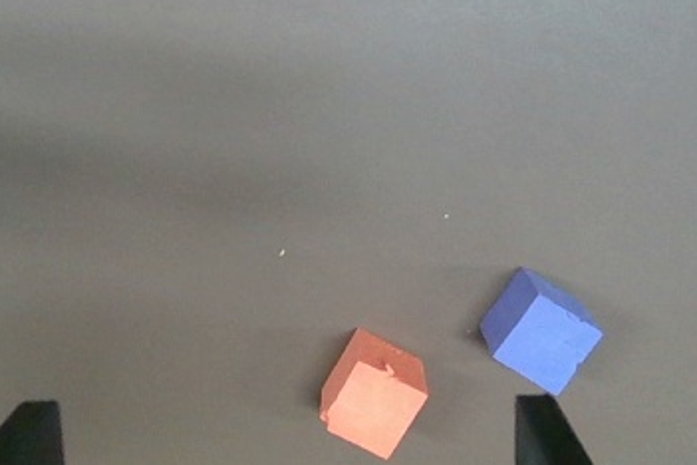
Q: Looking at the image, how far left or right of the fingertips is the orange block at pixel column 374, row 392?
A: 3.8 cm to the right
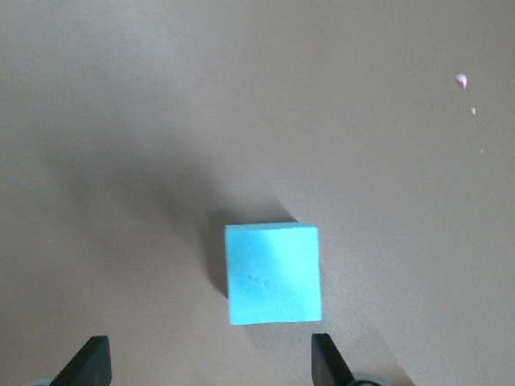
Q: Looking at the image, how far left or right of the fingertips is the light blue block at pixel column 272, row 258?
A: 3.5 cm to the right
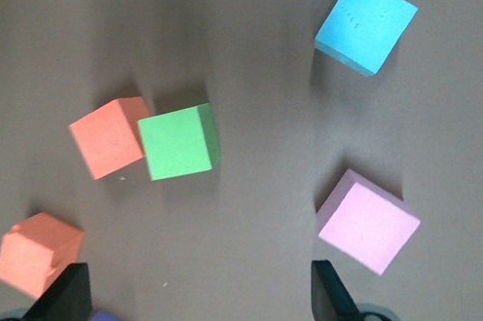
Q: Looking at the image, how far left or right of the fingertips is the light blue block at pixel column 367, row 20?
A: 12.7 cm to the right
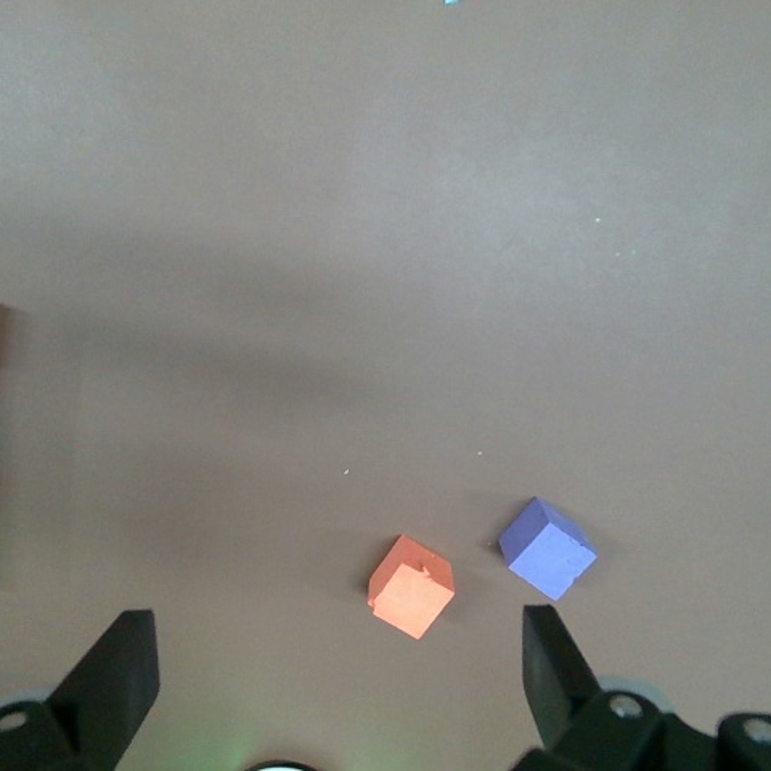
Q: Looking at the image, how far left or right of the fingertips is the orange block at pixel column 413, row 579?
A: 4.3 cm to the right
